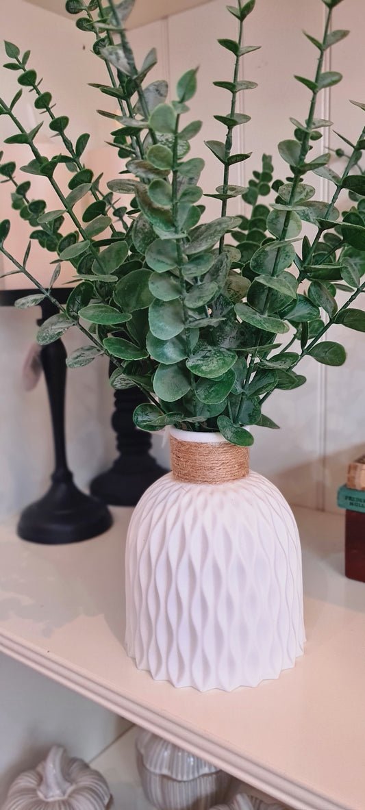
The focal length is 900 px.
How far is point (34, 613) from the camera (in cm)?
80.8
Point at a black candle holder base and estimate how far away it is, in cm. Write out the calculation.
Pixel: (64, 516)
Edges: (18, 523), (107, 509)
Apparent span = √((107 − 18)² + (523 − 509)²) = 90 px
Actual span ≈ 10.2 cm
Distance = focal length × actual span ÷ apparent span = 900 × 10.2 ÷ 90 = 102.0 cm
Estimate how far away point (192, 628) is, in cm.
66.4
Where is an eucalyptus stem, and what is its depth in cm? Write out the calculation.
Pixel: (66, 142)
Edges: (18, 57), (115, 233)
Apparent span = √((115 − 18)² + (233 − 57)²) = 201 px
Actual span ≈ 14.9 cm
Distance = focal length × actual span ÷ apparent span = 900 × 14.9 ÷ 201 = 66.7 cm
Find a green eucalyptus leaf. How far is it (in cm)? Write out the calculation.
Pixel: (261, 319)
Edges: (235, 309), (287, 331)
Apparent span = √((287 − 235)² + (331 − 309)²) = 56 px
Actual span ≈ 3.9 cm
Distance = focal length × actual span ÷ apparent span = 900 × 3.9 ÷ 56 = 62.7 cm
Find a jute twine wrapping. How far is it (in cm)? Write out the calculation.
Pixel: (208, 461)
Edges: (170, 459), (248, 464)
Apparent span = √((248 − 170)² + (464 − 459)²) = 78 px
Actual span ≈ 6.0 cm
Distance = focal length × actual span ÷ apparent span = 900 × 6.0 ÷ 78 = 69.2 cm
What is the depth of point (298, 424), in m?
1.01
